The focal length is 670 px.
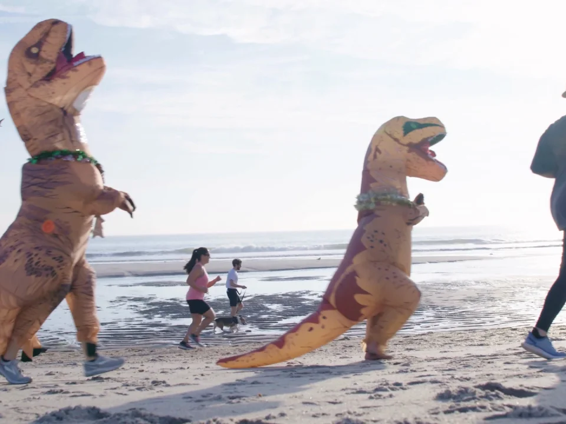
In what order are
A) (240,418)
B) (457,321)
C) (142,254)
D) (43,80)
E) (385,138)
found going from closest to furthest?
(240,418), (43,80), (385,138), (457,321), (142,254)

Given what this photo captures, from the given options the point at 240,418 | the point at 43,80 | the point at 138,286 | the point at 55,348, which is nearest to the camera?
the point at 240,418

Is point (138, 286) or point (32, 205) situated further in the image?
point (138, 286)

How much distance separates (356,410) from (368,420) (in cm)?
23

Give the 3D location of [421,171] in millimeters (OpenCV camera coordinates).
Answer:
(1150, -340, 5574)

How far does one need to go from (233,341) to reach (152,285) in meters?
10.3

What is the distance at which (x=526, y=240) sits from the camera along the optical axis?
5632cm

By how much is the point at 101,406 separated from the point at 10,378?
118 centimetres

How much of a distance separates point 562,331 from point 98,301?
966cm

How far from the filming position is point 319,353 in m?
6.61

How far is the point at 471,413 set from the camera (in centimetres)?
312

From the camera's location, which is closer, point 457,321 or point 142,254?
point 457,321

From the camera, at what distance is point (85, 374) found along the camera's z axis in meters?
4.69

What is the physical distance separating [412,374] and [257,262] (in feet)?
85.2

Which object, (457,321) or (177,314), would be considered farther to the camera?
(177,314)

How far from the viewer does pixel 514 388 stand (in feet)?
11.7

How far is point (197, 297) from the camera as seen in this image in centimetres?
852

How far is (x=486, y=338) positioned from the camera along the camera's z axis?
22.8ft

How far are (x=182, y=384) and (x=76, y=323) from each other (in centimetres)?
90

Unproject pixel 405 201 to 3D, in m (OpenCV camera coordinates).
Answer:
(0.97, -0.08, 5.35)

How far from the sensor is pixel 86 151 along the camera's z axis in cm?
473

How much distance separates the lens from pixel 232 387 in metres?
4.23

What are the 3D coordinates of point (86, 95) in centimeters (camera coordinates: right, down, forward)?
(-142, -85, 479)
